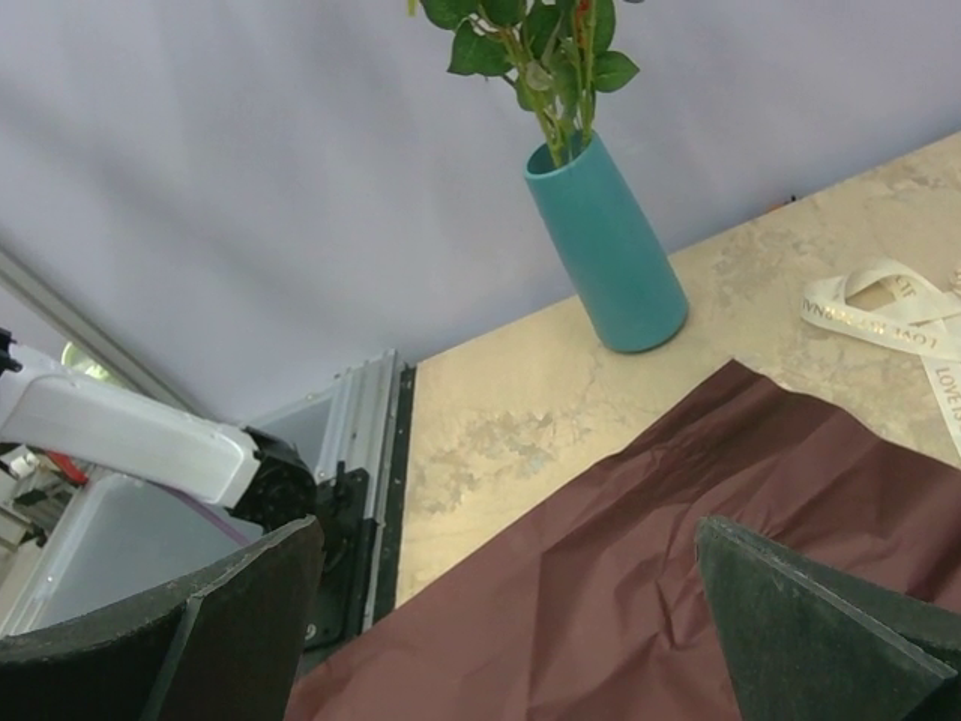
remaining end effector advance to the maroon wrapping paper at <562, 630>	149 millimeters.
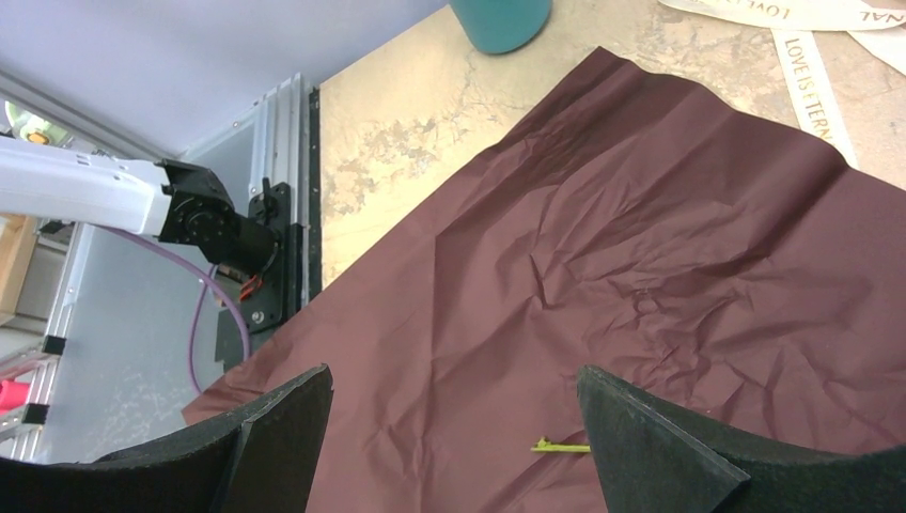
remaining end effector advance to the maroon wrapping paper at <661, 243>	184 millimeters.
